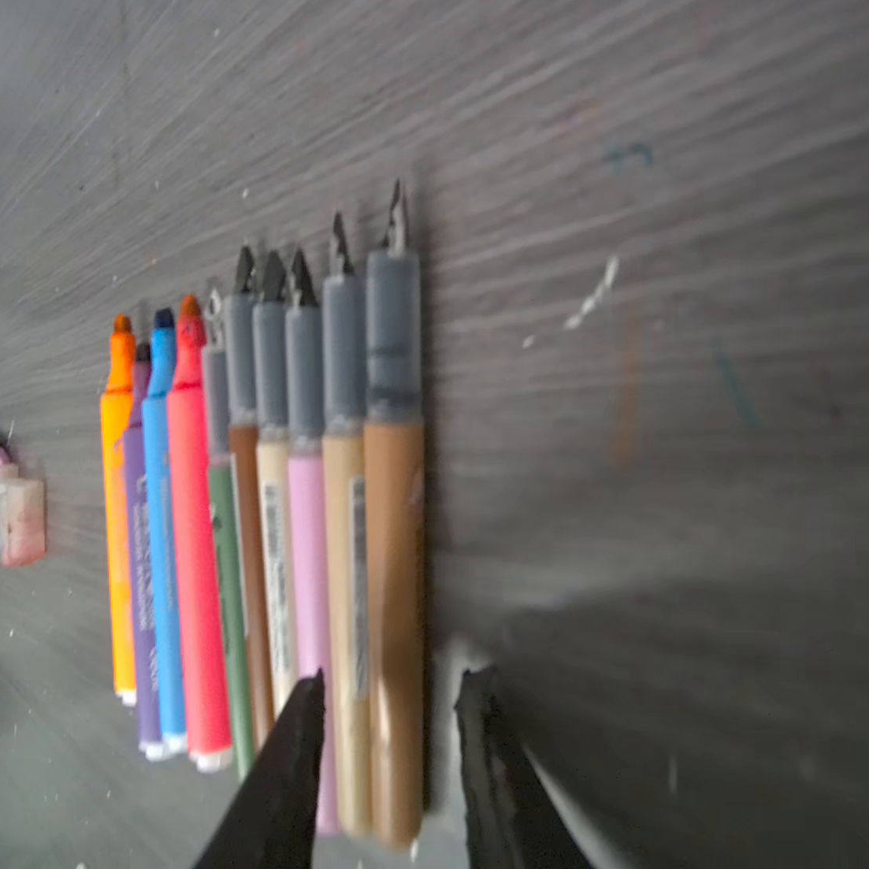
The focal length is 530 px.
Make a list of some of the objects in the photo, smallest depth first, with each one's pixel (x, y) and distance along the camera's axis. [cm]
purple marker: [303, 325]; 11.7 cm
red marker: [207, 710]; 14.3 cm
blue marker: [156, 436]; 15.6 cm
purple marker: [151, 741]; 16.4 cm
orange marker: [117, 400]; 17.7 cm

